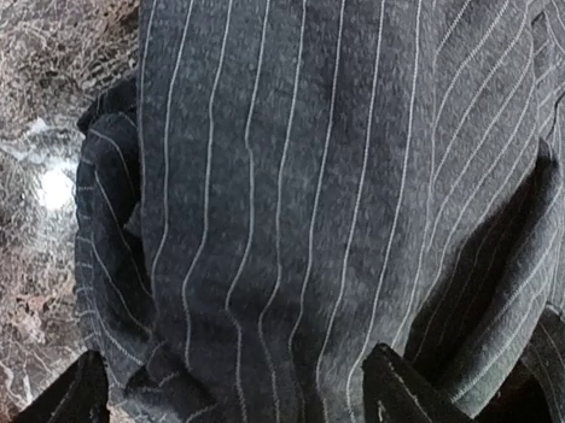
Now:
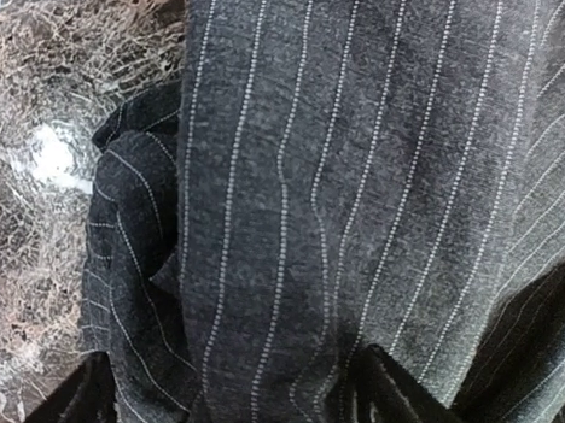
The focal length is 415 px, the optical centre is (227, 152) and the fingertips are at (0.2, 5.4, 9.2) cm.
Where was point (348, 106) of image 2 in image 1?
[270, 63]
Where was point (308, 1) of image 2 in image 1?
out of view
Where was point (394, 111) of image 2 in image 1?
[309, 64]
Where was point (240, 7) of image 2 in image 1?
out of view
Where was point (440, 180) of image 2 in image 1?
[356, 112]
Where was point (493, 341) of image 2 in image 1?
[455, 289]
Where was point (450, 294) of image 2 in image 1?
[386, 214]
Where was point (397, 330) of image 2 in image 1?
[344, 255]
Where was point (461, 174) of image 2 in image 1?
[373, 104]
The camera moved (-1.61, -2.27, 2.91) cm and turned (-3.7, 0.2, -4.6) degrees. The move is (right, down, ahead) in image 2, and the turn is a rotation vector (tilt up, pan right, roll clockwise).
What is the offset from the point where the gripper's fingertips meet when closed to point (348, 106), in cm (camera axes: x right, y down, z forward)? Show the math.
Match in image 1: (270, 63)
Lens distortion: small
With the camera's turn undone = (270, 63) rotated by (3.7, -0.2, 4.6) degrees = (277, 38)
Shift in x = 277 - 348 = -71 px
Pixels from centre = 277 - 227 = 50 px
Depth = (focal length * move right - pixels from centre * move ahead) / shift = (415 * (-1.61) - 50 * 2.91) / (-71) = (-668.15 - 145.5) / (-71) = -813.65 / (-71) = 11.5 cm
Right of the camera = (x - centre x) * depth / focal length = (348 - 227) * 11.5 / 415 = 3.4 cm
Down from the camera = (y - centre y) * depth / focal length = (106 - 152) * 11.5 / 415 = -1.3 cm
From the fingertips = (right, down, depth) - fingertips = (3.4, -1.3, 11.5) - (0.2, 5.4, 9.2) = (3.2, -6.7, 2.3) cm
Is that point where the fingertips would close? no
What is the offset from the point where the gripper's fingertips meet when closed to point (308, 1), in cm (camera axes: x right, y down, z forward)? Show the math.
Match in image 1: out of view, so can't triangulate
Depth by eye ~ 11.1 cm
Right of the camera ~ 2.3 cm
Down from the camera ~ -4.3 cm
From the fingertips = (right, down, depth) - fingertips = (2.3, -4.3, 11.1) - (0.2, 5.4, 9.2) = (2.1, -9.7, 1.9) cm
Is that point where the fingertips would close? no
